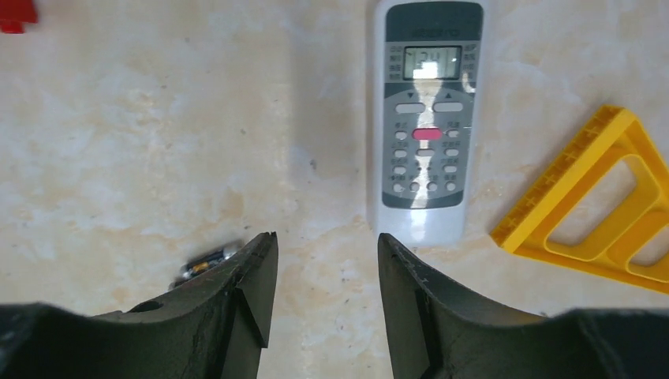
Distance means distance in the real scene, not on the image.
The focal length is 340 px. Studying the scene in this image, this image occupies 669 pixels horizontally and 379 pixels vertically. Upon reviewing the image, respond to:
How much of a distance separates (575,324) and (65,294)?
0.997 feet

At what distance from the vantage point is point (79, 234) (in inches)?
8.70

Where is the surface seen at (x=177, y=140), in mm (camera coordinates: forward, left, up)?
(197, 91, 30)

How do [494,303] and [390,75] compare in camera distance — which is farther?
[390,75]

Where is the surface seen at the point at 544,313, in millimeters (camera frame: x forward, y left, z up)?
(238, -148, -86)

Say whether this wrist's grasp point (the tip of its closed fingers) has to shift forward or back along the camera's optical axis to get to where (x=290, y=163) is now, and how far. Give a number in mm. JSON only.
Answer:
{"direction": "forward", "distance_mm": 52}

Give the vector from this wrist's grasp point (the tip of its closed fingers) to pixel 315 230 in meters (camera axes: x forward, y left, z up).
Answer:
(0.068, 0.008, -0.004)

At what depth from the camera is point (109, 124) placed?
0.19 meters

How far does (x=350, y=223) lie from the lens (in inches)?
8.43

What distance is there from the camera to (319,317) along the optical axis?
24.2 centimetres

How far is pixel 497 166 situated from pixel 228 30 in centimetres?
16.7

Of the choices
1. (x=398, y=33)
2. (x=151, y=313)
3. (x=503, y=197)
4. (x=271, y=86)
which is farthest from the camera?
(x=503, y=197)

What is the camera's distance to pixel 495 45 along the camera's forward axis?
0.17 meters

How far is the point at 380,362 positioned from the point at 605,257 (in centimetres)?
16.7

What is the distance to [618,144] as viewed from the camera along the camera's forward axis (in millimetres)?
179

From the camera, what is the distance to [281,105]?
18.8cm

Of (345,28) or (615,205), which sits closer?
(345,28)

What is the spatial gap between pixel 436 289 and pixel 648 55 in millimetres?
190

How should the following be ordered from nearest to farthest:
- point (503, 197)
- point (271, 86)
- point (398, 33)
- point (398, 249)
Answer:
1. point (398, 249)
2. point (398, 33)
3. point (271, 86)
4. point (503, 197)

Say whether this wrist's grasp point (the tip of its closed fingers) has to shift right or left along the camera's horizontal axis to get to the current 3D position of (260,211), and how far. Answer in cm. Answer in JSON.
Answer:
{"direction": "left", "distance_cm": 4.2}

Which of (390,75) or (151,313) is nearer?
(151,313)

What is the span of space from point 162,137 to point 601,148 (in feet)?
0.79

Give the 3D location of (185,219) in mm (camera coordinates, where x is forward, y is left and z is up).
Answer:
(215, 94, -17)

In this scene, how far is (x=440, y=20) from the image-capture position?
0.515 feet

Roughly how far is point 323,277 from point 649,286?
8.03 inches

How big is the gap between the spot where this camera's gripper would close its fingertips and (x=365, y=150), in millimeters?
69

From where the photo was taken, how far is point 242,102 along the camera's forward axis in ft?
0.62
